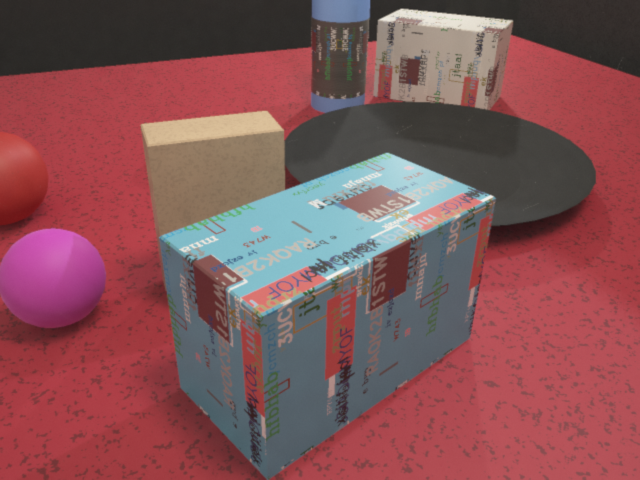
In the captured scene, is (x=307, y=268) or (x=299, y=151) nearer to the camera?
(x=307, y=268)

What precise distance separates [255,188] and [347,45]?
0.974ft

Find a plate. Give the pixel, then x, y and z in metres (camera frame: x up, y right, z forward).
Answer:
(453, 150), at (0.074, 0.110, 0.502)

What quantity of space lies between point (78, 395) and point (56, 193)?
0.693 feet

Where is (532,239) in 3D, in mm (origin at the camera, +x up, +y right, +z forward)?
(0, 136, 389)

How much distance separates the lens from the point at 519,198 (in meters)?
0.423

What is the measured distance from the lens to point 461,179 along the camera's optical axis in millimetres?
455

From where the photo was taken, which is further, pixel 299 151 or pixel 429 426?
pixel 299 151

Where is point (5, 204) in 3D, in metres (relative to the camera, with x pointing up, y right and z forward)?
(0.022, -0.191, 0.369)

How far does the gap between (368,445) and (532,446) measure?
0.067 metres

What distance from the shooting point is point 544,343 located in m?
0.303

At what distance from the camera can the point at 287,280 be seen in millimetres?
207

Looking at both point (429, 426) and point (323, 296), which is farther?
point (429, 426)

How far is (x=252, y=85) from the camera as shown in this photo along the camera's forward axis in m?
0.660

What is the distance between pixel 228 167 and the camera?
0.293 meters

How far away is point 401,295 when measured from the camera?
24.3 cm

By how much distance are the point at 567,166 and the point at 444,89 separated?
0.182 meters

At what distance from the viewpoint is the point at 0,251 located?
0.368m
